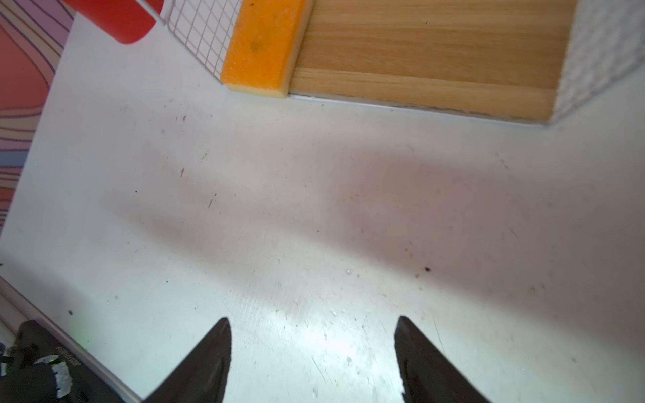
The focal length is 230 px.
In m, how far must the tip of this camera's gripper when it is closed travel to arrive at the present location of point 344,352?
0.124

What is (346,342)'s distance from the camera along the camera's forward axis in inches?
7.58

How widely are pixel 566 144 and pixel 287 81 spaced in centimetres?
22.7

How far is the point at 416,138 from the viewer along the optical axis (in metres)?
0.196

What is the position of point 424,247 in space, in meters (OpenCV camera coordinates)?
(0.094, 0.036, 0.184)

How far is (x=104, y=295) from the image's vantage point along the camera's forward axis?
28.1cm

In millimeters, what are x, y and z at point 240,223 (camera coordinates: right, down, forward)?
(-73, 23, 237)

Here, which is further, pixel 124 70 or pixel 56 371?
pixel 124 70

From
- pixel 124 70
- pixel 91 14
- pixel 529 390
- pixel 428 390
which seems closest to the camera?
pixel 428 390

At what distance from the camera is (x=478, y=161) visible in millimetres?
180

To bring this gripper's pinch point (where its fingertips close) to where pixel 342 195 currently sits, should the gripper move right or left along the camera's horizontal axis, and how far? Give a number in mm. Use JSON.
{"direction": "right", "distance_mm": 31}

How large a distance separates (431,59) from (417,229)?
133 millimetres

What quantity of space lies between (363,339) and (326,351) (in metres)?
0.035

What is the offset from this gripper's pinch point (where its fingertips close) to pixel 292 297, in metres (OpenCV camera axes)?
(-0.015, 0.034, 0.117)

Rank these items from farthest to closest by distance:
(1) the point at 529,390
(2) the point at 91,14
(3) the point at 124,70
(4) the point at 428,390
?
(3) the point at 124,70 > (2) the point at 91,14 > (1) the point at 529,390 > (4) the point at 428,390

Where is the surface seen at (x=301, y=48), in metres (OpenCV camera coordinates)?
(-0.008, -0.142, 0.227)

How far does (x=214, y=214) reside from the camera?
247 millimetres

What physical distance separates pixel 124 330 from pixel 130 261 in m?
0.075

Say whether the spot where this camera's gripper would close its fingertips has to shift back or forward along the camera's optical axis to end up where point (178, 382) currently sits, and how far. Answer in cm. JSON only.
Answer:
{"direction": "back", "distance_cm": 3.1}

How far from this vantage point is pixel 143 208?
0.918 ft

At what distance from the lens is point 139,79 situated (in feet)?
1.020

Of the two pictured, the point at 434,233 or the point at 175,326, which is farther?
the point at 175,326

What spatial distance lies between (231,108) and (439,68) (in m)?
0.210

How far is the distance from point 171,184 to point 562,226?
0.364 m

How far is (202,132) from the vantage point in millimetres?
267

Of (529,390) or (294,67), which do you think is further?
(294,67)

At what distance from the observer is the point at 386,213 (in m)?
0.196
